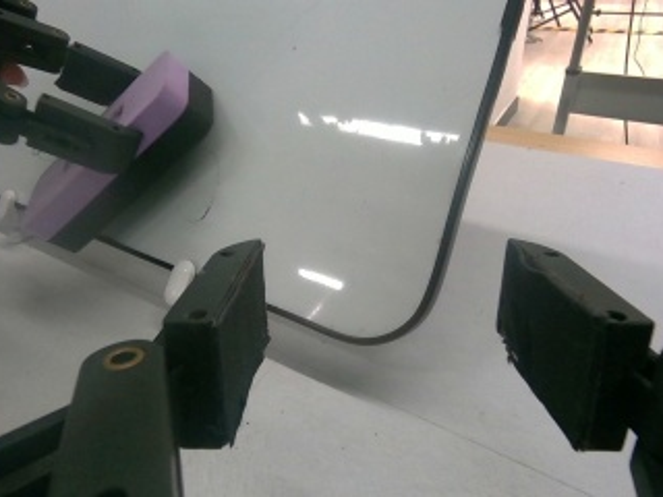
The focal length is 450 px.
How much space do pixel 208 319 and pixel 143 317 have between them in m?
0.196

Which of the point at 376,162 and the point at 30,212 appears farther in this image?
the point at 30,212

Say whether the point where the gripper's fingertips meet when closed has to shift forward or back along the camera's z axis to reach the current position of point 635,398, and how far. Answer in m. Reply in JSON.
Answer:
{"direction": "back", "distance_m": 0.043}

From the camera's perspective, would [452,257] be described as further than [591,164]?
No

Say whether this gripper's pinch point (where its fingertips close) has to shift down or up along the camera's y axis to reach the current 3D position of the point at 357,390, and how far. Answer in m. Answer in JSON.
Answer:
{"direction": "down", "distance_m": 0.056}

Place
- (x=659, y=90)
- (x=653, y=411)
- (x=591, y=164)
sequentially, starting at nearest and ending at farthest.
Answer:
(x=653, y=411), (x=591, y=164), (x=659, y=90)

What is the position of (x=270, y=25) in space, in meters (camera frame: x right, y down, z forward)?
(-0.031, -0.112, 0.226)

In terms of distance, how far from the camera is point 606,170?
355 mm

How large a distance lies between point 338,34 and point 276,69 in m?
0.035

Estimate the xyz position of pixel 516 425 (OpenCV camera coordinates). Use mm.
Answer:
(75, 72, 180)

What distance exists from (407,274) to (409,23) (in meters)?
0.108

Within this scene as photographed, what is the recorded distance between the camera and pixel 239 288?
0.265 ft

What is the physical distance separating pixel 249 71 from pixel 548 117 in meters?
2.133

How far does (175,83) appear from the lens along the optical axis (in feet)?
0.656

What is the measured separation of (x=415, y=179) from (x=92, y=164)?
0.137 metres

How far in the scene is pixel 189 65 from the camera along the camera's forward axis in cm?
24.7

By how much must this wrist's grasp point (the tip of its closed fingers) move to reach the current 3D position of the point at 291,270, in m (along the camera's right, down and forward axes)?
(-0.030, 0.003, 0.091)

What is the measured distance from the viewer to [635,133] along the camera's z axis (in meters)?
1.867

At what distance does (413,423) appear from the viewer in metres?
0.184

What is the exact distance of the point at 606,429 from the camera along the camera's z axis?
0.073m

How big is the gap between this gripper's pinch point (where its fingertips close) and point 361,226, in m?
0.081

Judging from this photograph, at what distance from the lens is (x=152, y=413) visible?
0.183 feet

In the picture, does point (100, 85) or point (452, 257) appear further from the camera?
point (452, 257)

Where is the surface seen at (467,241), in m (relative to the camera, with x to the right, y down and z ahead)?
(0.087, -0.005, 0.288)

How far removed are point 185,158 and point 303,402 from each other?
0.140 metres

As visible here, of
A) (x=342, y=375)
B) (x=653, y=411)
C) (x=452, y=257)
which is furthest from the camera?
(x=452, y=257)

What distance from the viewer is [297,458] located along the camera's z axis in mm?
174
